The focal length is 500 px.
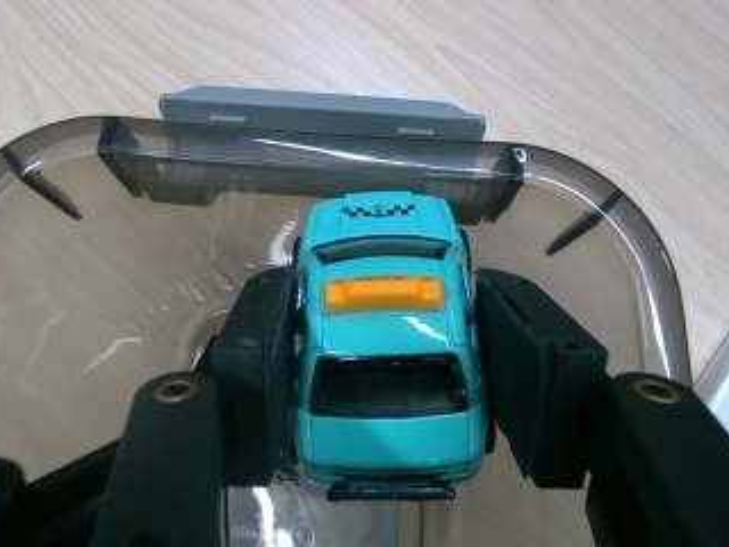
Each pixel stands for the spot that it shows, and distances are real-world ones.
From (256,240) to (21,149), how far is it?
0.435ft

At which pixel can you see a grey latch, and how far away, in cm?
(317, 112), 13.0 cm

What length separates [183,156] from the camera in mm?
120

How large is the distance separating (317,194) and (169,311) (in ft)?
0.456

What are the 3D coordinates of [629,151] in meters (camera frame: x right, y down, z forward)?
(0.136, -0.063, 0.259)

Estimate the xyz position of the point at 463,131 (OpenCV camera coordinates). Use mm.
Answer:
(25, -36, 127)

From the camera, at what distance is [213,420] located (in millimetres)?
60

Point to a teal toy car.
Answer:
(383,343)

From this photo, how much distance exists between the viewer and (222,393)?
72mm

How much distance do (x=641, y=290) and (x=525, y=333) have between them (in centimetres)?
4.9

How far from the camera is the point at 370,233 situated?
0.098 m

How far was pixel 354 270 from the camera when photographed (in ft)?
0.306

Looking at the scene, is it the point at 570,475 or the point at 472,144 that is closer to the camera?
the point at 570,475

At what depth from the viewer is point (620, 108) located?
265 mm

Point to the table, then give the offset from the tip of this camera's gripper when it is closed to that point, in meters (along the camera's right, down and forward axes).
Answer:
[33, 69], offset (-0.185, -0.118, 0.148)

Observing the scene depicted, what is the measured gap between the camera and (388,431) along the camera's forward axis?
0.084m

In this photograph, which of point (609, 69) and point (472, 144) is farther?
point (609, 69)

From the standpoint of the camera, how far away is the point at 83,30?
10.51 inches

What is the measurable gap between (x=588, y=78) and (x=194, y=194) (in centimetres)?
22.9
